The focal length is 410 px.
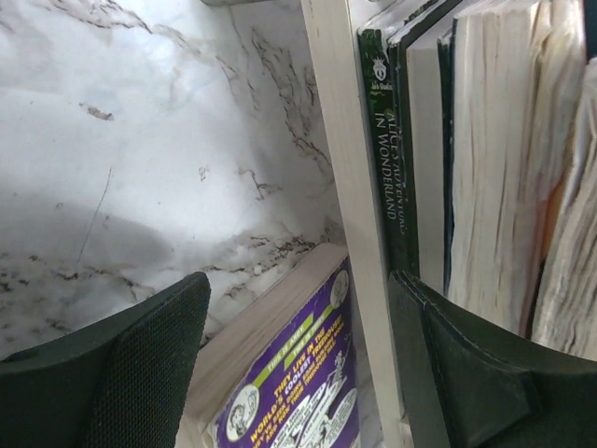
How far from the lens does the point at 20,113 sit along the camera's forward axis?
0.111 metres

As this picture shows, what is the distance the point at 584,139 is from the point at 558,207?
2.6 centimetres

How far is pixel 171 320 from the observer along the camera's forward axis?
107 millimetres

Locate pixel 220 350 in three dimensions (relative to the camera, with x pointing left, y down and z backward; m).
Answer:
(0.034, 0.056, -0.180)

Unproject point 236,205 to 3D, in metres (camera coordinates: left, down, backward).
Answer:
(0.028, -0.008, -0.185)

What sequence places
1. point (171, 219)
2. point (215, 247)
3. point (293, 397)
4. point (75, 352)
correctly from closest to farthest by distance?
point (75, 352)
point (171, 219)
point (215, 247)
point (293, 397)

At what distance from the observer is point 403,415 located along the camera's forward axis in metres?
0.238

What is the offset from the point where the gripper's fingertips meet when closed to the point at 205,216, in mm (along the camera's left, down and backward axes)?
(38, -24, -22)

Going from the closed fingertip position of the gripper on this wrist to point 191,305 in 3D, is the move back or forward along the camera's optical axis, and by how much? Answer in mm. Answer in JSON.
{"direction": "back", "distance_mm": 25}

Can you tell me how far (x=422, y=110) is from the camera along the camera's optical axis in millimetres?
114

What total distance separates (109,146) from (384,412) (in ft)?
0.699

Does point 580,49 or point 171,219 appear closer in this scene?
point 580,49

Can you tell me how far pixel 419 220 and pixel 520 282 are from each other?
38mm

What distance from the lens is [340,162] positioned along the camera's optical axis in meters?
0.147

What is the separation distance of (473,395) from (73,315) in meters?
0.121

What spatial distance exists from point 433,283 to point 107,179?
0.122 metres

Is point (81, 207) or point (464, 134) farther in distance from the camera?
point (81, 207)

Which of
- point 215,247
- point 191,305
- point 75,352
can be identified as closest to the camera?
point 75,352

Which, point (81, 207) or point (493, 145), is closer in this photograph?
point (493, 145)

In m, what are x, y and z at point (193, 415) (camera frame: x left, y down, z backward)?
(0.040, 0.073, -0.154)

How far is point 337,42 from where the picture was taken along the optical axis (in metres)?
0.120

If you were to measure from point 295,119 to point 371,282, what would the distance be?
0.092 m

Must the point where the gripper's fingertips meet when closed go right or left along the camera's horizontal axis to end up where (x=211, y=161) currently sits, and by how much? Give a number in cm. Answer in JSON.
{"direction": "left", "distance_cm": 3.5}

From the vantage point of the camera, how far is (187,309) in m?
0.120

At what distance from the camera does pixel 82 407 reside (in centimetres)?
6.7

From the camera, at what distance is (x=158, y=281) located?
0.157 metres

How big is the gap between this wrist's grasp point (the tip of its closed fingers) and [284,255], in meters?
0.073
